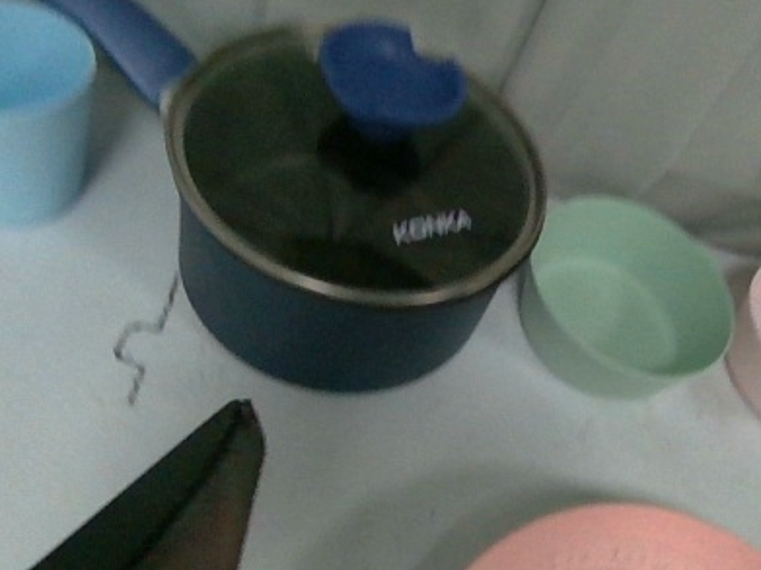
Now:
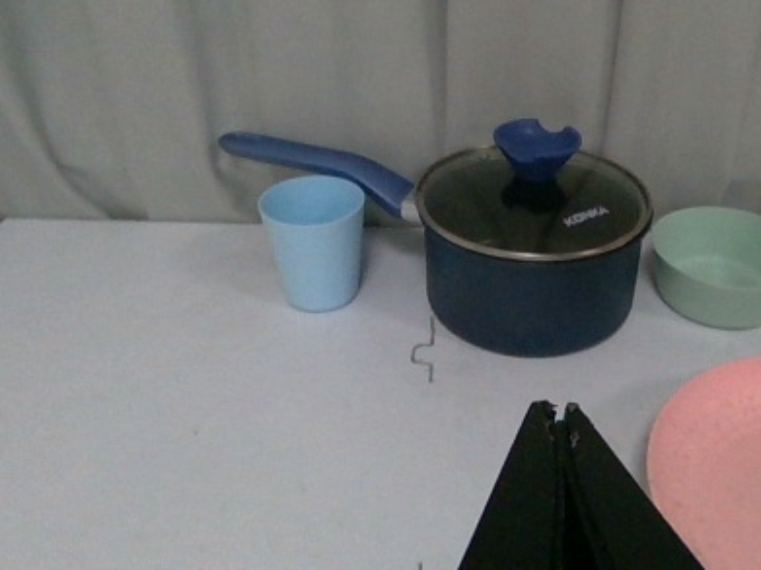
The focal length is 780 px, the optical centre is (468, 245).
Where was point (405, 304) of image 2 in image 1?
[145, 241]
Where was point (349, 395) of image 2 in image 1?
out of view
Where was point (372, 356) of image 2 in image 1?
[54, 333]
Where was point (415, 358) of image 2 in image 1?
[122, 352]
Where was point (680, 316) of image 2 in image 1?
[537, 358]
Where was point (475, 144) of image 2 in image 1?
[311, 23]
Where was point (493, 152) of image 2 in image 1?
[336, 45]
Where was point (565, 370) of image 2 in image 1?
[344, 423]
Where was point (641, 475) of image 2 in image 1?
out of view
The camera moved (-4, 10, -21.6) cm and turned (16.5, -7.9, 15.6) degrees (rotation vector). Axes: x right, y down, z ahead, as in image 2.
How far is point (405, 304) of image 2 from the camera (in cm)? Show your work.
Match in image 1: (145, 241)
Lens distortion: small
Corrected for the turn = (145, 241) rotated by (-16.5, 7.9, -15.6) degrees = (292, 539)
Disparity in y = 539 − 304 = 235 px
Pixels from centre = 539 − 245 = 294 px
Depth = (focal length × move down − pixels from centre × move ahead) ÷ disparity = (780 × 10 − 294 × (-21.6)) ÷ 235 = (7800 − (-6350.4)) ÷ 235 = 14150.4 ÷ 235 = 60.2 cm
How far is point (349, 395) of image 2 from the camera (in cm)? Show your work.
Match in image 1: out of view, so can't triangulate
Depth ≈ 51.2 cm
